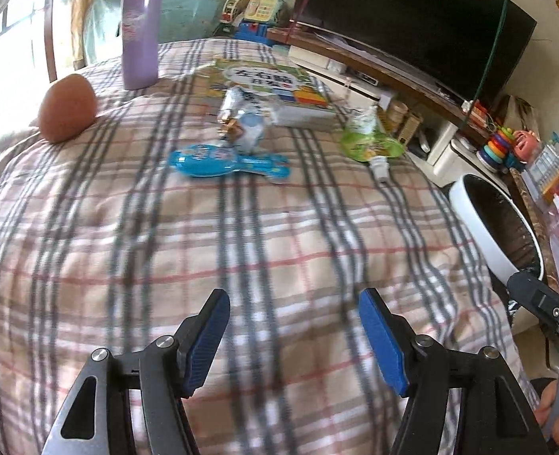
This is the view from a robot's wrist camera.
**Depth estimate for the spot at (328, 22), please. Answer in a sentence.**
From the look of it, the spot at (328, 22) is 977 millimeters from the camera.

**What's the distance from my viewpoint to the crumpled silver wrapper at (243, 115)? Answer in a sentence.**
In camera coordinates, the crumpled silver wrapper at (243, 115) has a depth of 206 millimeters.

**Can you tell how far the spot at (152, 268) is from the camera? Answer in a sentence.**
In this image, the depth of the spot at (152, 268) is roughly 145 millimeters.

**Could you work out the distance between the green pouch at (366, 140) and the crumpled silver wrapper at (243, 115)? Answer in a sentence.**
A string stretched from the green pouch at (366, 140) to the crumpled silver wrapper at (243, 115) would measure 146 millimeters.

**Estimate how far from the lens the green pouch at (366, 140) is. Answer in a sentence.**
Measured from the camera, the green pouch at (366, 140) is 262 millimeters away.

